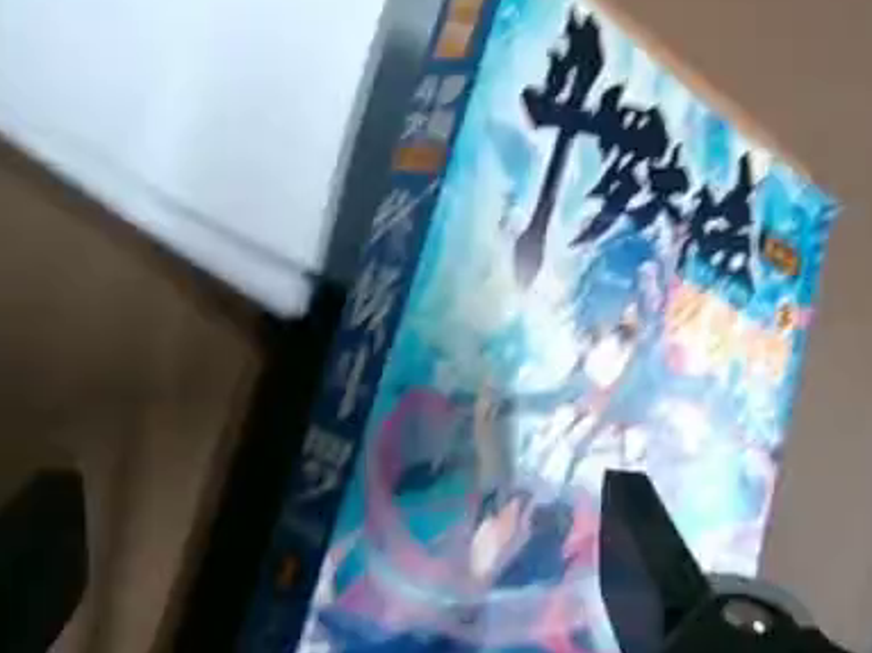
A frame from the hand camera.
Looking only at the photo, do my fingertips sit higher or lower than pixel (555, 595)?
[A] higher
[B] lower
A

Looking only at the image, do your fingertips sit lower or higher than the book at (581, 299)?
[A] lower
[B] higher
A

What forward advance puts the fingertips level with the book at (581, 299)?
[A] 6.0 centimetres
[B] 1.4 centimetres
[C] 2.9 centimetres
C

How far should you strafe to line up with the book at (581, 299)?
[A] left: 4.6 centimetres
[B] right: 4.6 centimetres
B

